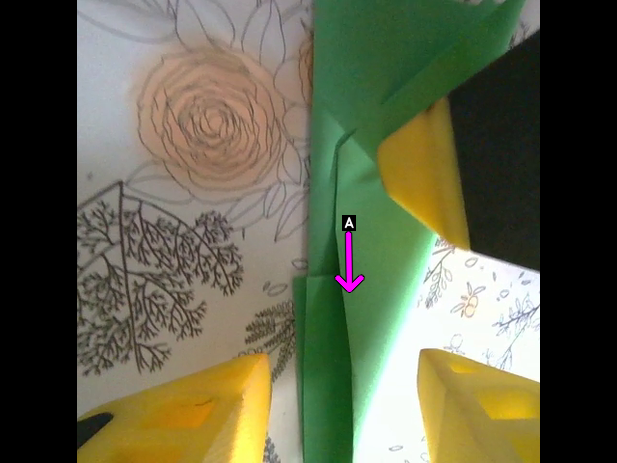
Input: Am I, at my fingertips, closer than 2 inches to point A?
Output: Yep
